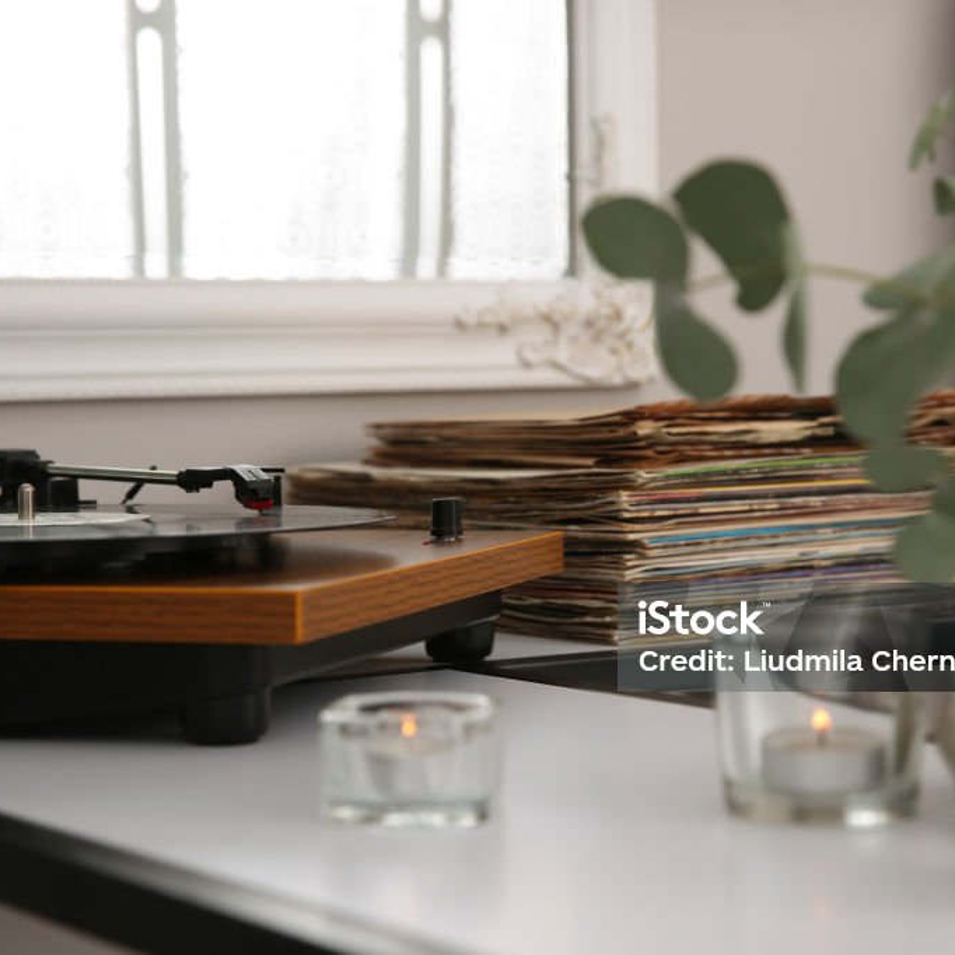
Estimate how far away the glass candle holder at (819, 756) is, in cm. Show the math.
Edges: (719, 750), (921, 762)
Real size ~ 7.8 cm
Apparent size = sqrt((921 - 719)**2 + (762 - 750)**2) = 202 px
Focal length ~ 1640 px
Distance = focal length * real size / apparent size = 1640 * 7.8 / 202 = 63.3 cm
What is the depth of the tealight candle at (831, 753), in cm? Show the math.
Edges: (760, 753), (886, 753)
Real size ~ 4.9 cm
Apparent size = 886 - 760 = 126 px
Distance = focal length * real size / apparent size = 1640 * 4.9 / 126 = 63.8 cm
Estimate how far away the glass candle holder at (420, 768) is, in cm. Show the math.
Edges: (319, 759), (502, 759)
Real size ~ 7.0 cm
Apparent size = 502 - 319 = 183 px
Distance = focal length * real size / apparent size = 1640 * 7.0 / 183 = 62.7 cm
